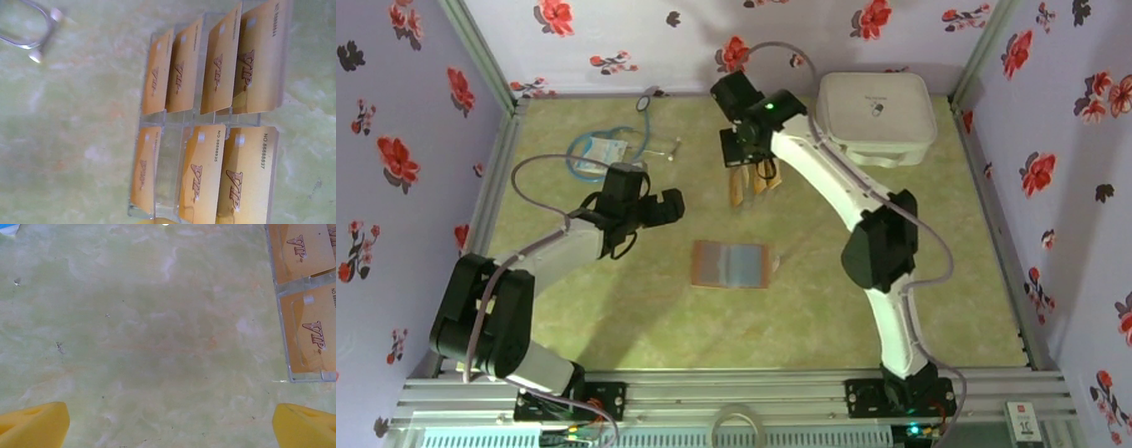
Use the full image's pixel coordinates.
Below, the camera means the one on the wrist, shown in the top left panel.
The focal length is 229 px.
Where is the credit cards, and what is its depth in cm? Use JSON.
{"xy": [221, 67], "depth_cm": 19.3}
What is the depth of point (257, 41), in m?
0.176
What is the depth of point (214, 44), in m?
0.214
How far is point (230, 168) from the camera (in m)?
0.182
